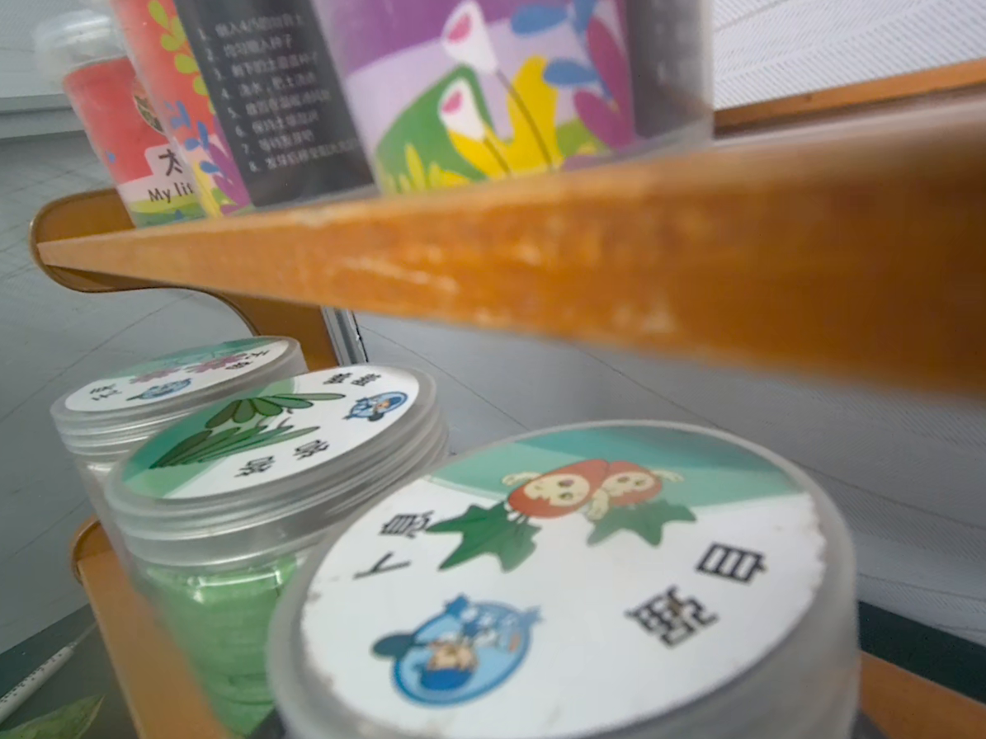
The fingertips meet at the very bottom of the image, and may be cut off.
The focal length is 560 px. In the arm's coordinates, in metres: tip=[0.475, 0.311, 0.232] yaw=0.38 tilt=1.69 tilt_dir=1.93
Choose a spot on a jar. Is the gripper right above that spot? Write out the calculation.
Jar: at (563, 647)
Spot straight below the gripper: (555, 700)
Error right in the image ~ 0.006 m
Error up in the image ~ -0.024 m (as if seen from straight overhead; perspective puts the point's pixel above the landing spot)
Image right, in the arm's axes = (cos(yaw), sin(yaw)) = (cos(0.38), sin(0.38)) = (0.929, 0.371)
Image up, in the arm's axes = (-sin(yaw), cos(yaw)) = (-0.371, 0.929)
Move = error right * image right + error up * image up = 0.006 * (0.929, 0.371) + (-0.024) * (-0.371, 0.929) = (0.014, -0.020) m
Target = tip + move = (0.475, 0.311) + (0.014, -0.020) = (0.489, 0.291) m
Length of the move = sqrt(0.014**2 + (-0.020)**2) = 0.024 m
Lined up (within 0.02 m)? 0.024 >= 0.02, so no
